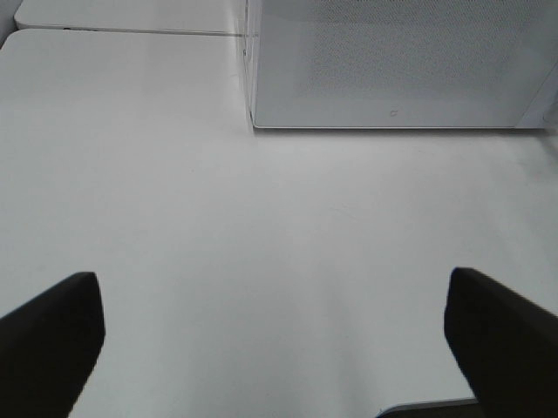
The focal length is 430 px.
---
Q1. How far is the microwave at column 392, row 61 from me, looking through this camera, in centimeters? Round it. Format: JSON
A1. {"value_cm": 47}

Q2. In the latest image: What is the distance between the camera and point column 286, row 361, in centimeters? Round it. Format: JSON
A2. {"value_cm": 36}

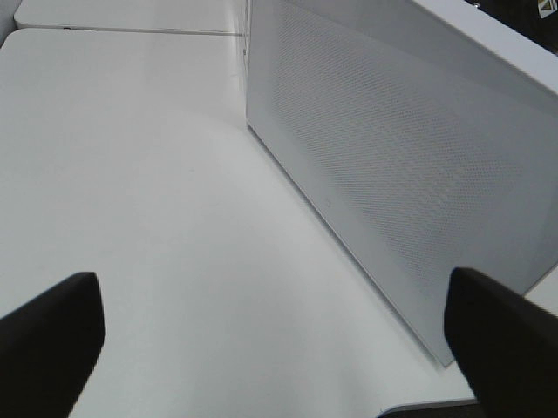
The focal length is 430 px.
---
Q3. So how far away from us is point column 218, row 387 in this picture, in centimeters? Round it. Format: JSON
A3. {"value_cm": 34}

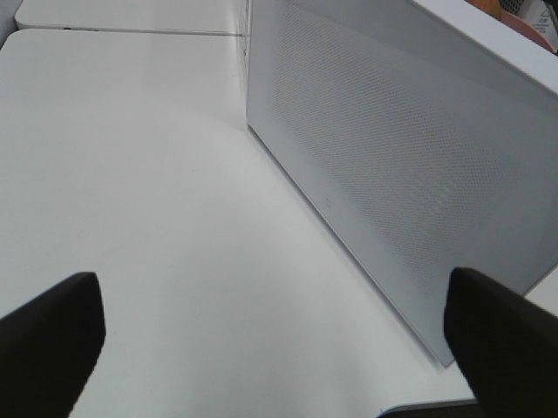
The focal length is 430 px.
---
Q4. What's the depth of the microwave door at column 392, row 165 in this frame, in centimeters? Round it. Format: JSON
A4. {"value_cm": 33}

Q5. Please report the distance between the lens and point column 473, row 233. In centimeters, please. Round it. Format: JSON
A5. {"value_cm": 28}

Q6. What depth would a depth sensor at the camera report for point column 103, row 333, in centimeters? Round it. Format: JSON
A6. {"value_cm": 12}

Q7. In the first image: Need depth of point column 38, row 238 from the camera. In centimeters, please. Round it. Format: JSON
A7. {"value_cm": 42}

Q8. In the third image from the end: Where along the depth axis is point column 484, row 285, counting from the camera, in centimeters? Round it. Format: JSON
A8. {"value_cm": 11}

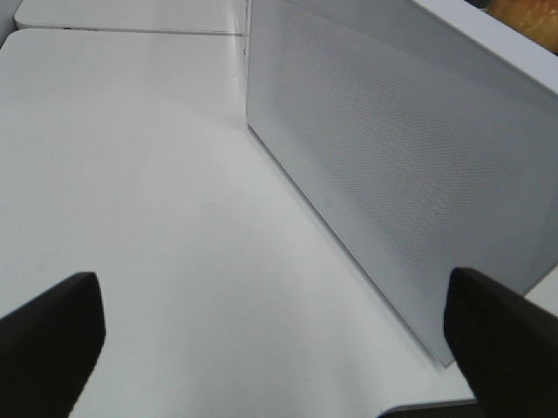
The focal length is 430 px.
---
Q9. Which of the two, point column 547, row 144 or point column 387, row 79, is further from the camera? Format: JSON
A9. {"value": "point column 387, row 79"}

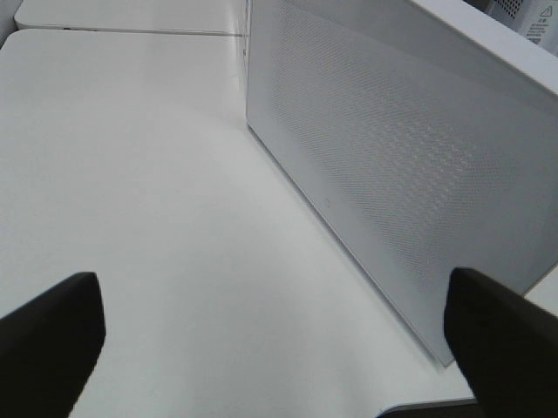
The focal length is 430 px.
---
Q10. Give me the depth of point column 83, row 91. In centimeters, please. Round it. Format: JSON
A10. {"value_cm": 58}

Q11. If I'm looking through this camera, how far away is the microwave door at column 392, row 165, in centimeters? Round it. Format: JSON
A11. {"value_cm": 33}

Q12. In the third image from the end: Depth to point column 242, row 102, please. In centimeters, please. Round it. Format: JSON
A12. {"value_cm": 59}

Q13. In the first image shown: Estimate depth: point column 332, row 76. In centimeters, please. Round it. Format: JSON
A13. {"value_cm": 48}

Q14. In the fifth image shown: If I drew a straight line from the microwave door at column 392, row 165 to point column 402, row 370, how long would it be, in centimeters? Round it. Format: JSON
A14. {"value_cm": 17}

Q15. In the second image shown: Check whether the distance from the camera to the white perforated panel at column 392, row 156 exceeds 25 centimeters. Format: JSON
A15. {"value": true}

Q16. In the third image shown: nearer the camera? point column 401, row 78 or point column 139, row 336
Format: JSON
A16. {"value": "point column 401, row 78"}

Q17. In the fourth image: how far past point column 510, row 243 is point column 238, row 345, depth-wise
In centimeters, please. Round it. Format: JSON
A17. {"value_cm": 11}

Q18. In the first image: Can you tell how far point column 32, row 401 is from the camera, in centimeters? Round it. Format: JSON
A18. {"value_cm": 9}

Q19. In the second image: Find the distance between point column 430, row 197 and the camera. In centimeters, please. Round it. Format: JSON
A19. {"value_cm": 30}

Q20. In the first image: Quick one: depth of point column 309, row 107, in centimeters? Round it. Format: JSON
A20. {"value_cm": 51}

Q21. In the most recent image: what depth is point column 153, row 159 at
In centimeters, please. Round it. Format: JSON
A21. {"value_cm": 51}

